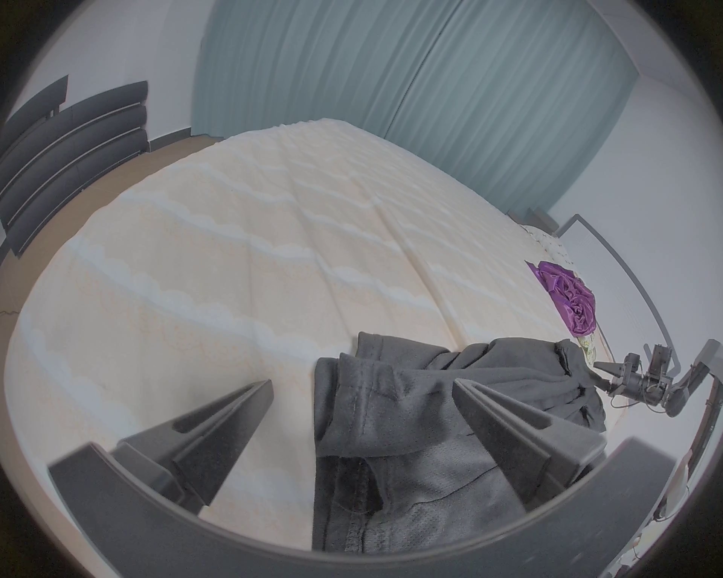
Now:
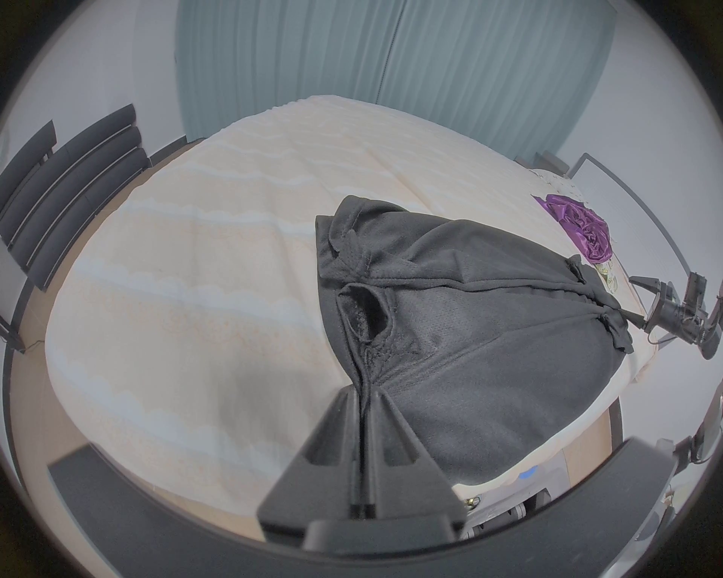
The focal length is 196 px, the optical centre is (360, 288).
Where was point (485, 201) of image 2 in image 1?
[489, 282]
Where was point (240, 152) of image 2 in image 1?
[226, 186]
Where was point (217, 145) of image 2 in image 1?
[202, 168]
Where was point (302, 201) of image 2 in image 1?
[291, 293]
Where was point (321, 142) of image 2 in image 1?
[325, 186]
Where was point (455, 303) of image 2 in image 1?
[454, 457]
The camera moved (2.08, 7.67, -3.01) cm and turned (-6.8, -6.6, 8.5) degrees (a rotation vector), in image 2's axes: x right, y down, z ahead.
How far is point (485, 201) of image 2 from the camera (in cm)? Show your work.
Same point in image 1: (489, 282)
Lens distortion: too large to triangulate
Estimated depth ≈ 29.2 cm
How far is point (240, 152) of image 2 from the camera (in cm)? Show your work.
Same point in image 1: (226, 186)
Lens distortion: too large to triangulate
Estimated depth ≈ 21.3 cm
